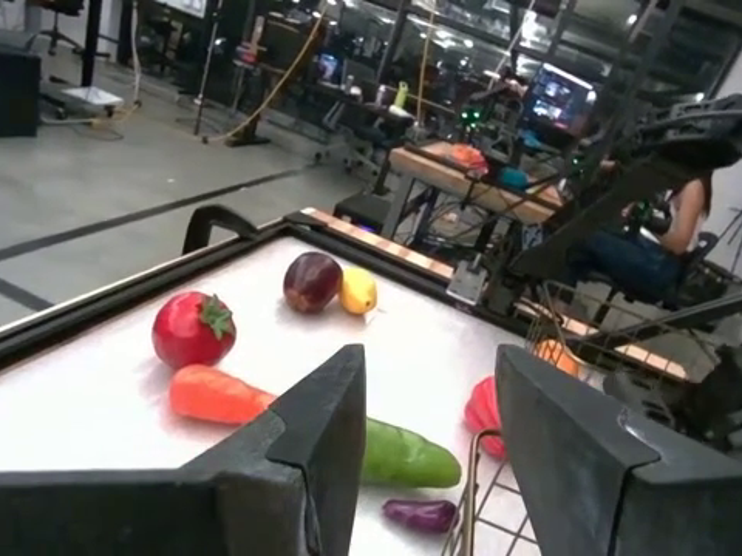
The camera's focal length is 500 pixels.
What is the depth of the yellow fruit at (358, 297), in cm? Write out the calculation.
Real size ≈ 5.9 cm
Edges: (358, 269), (358, 314)
Apparent size = 314 - 269 = 45 px
Distance = focal length * real size / apparent size = 500 * 5.9 / 45 = 65.6 cm
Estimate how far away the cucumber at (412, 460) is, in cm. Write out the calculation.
Real size ≈ 4.2 cm
Edges: (410, 487), (415, 432)
Apparent size = sqrt((415 - 410)^2 + (487 - 432)^2) = 55 px
Distance = focal length * real size / apparent size = 500 * 4.2 / 55 = 38.2 cm
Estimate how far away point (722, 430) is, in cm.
37.0
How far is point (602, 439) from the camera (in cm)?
6.5
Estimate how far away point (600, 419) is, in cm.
7.0
